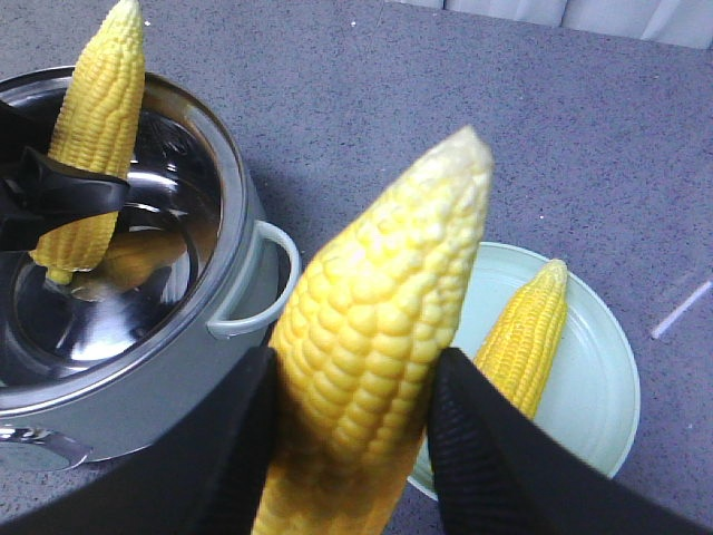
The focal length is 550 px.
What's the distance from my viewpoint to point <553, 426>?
Approximately 14.6 inches.
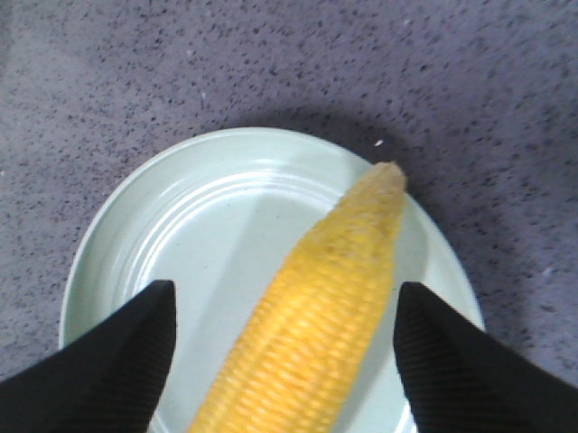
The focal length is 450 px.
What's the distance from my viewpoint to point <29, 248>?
Approximately 10.7 inches.
